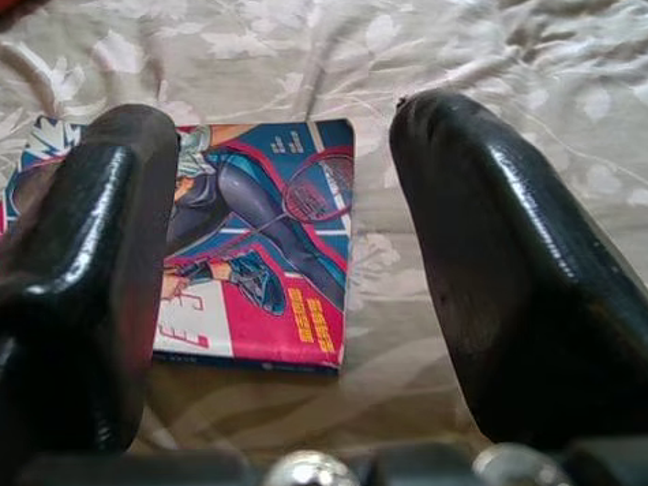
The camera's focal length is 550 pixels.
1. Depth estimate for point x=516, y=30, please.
40.2cm
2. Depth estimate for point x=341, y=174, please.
30.6cm
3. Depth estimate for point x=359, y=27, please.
41.0cm
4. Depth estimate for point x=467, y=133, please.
7.4cm
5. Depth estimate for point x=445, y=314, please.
8.6cm
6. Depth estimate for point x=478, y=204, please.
6.9cm
